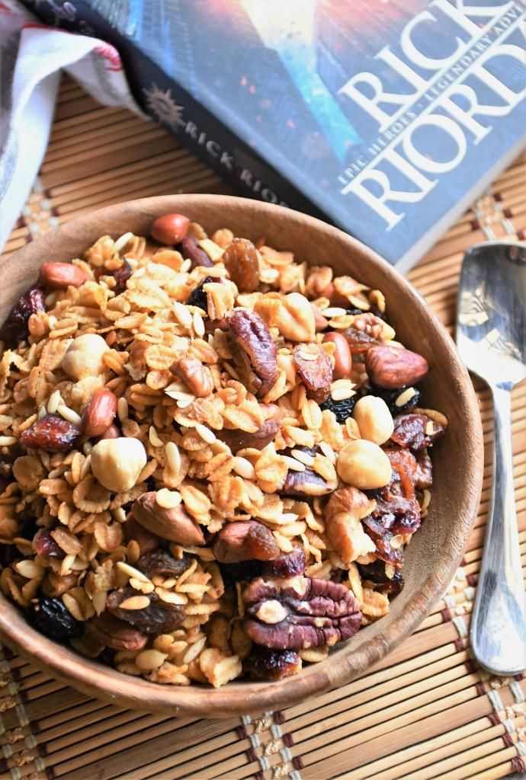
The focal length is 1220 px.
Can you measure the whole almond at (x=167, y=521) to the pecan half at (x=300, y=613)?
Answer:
4.4 cm.
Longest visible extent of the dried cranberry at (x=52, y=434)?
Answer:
1.6 cm.
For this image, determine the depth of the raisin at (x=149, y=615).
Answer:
31.1 cm.
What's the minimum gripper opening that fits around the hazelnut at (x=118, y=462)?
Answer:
1.4 cm.
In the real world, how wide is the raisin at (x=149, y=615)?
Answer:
1.0 cm.
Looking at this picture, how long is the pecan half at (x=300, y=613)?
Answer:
3.0 cm.
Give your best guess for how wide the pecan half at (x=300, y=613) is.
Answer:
1.9 cm.
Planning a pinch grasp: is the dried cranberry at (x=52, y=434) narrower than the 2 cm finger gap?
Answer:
Yes.
